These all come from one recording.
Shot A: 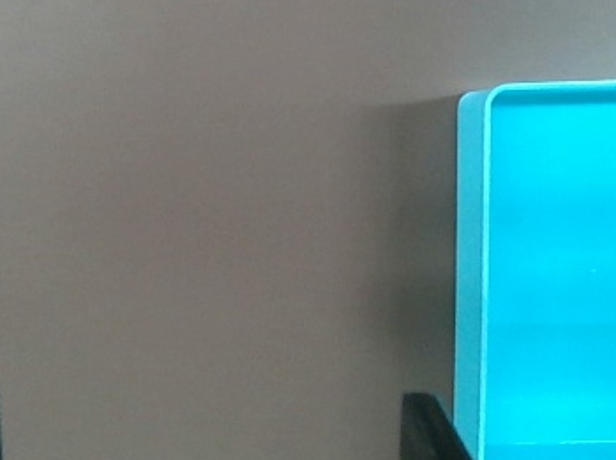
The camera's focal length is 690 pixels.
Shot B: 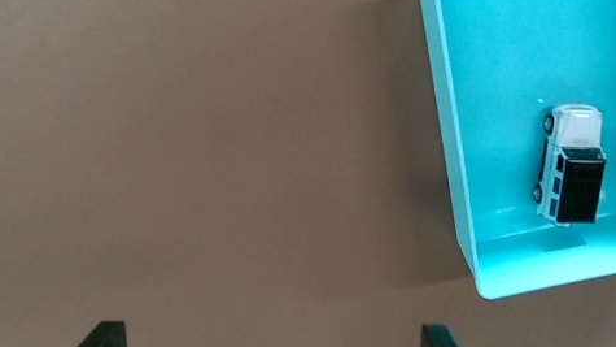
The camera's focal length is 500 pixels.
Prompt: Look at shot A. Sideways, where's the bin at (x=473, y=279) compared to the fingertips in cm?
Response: Right by 17 cm

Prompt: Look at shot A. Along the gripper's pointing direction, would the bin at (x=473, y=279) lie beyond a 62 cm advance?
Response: No

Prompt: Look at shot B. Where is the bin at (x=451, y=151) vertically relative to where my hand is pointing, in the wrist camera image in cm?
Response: Up by 2 cm

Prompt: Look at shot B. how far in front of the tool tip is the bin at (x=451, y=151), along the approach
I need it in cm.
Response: 34 cm

